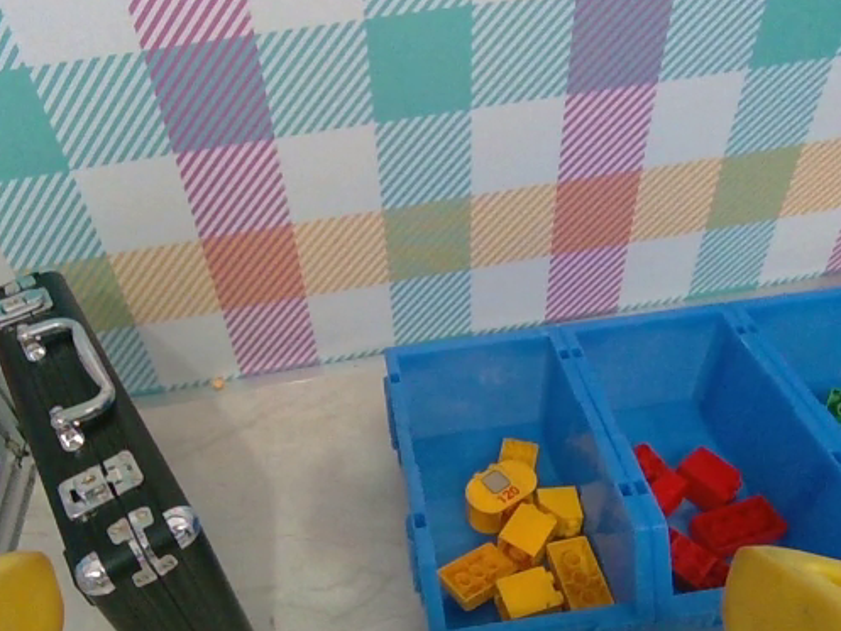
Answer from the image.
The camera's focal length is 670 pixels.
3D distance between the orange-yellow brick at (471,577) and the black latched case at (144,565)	10 inches
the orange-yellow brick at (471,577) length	2 inches
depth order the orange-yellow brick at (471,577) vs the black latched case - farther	the orange-yellow brick
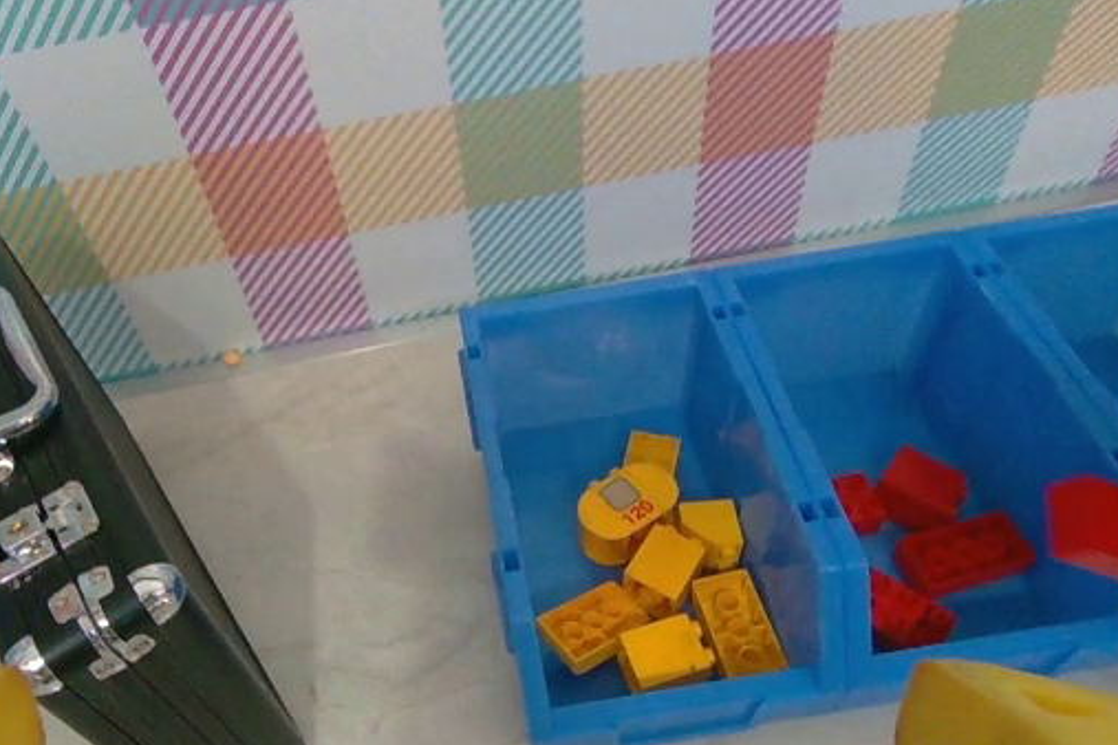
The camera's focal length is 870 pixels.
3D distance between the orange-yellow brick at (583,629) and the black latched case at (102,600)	10 inches
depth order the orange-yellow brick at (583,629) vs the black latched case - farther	the orange-yellow brick
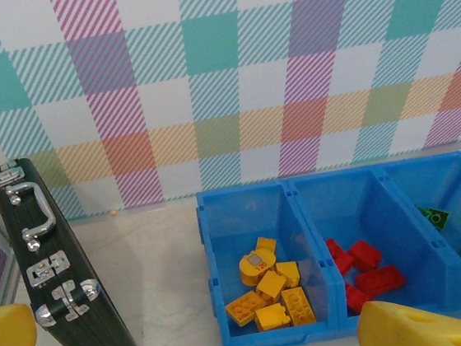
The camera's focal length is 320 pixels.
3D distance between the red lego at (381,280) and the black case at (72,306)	17 inches
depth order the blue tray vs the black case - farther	the blue tray
